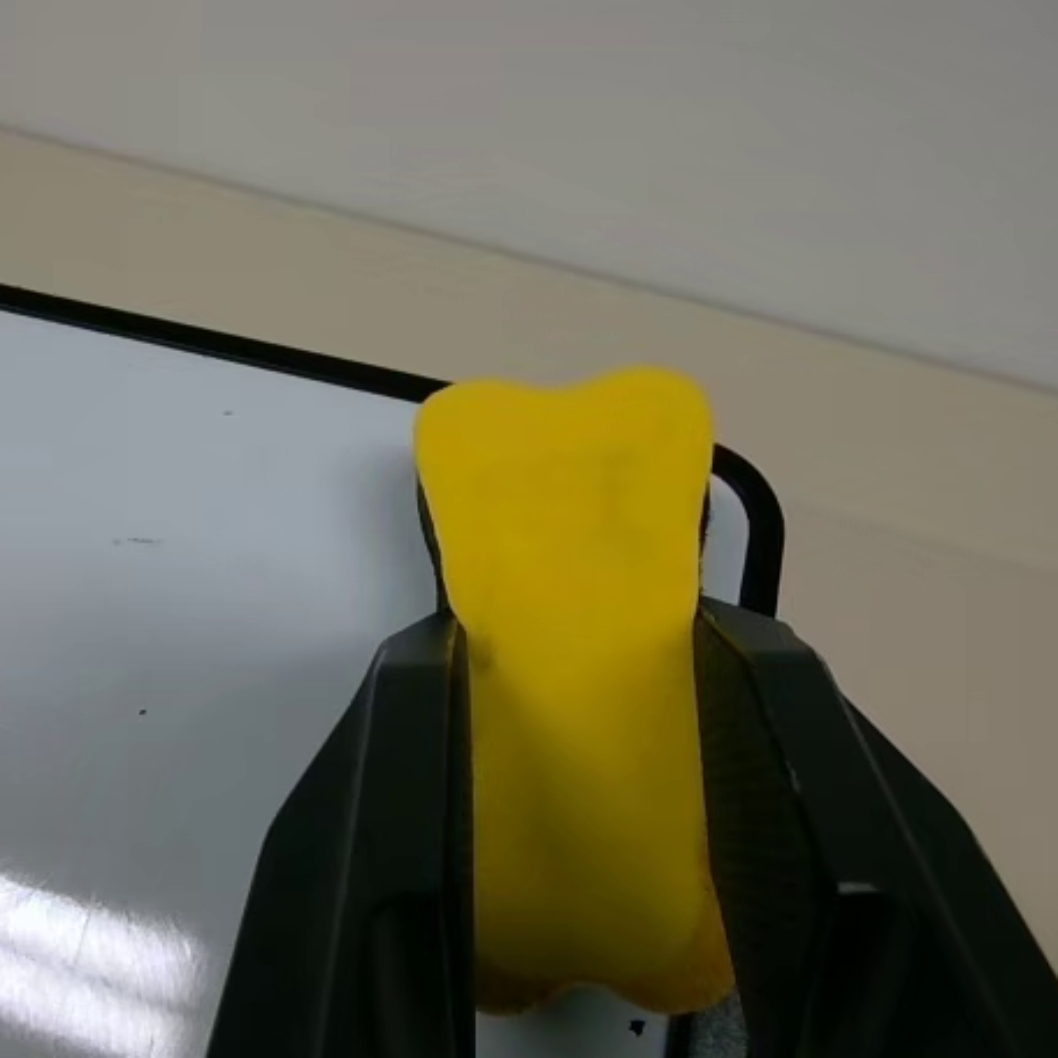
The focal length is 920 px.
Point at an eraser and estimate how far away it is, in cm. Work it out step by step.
Pixel: (581, 674)
Edge pixels: (561, 386), (588, 987)
Size in the image = √((588 − 561)² + (987 − 386)²) = 602 px
Actual size ≈ 6.7 cm
Distance = focal length × actual size ÷ size in the image = 920 × 6.7 ÷ 602 = 10.2 cm
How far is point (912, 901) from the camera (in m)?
0.06
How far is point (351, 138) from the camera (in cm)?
19.1
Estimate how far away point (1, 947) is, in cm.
10.4
